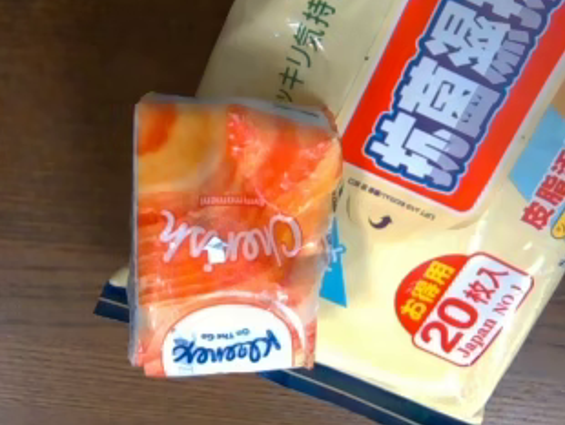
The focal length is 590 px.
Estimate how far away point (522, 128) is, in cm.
16.1
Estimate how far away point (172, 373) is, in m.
0.17
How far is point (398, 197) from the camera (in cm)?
17.2
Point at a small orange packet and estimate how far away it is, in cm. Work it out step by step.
Pixel: (236, 157)
Opposite edges: (231, 371), (240, 101)
Apparent span = √((240 − 231)² + (371 − 101)²) = 270 px
Real span ≈ 7.2 cm
Distance from the camera = focal length × real span / apparent span = 590 × 7.2 / 270 = 15.7 cm
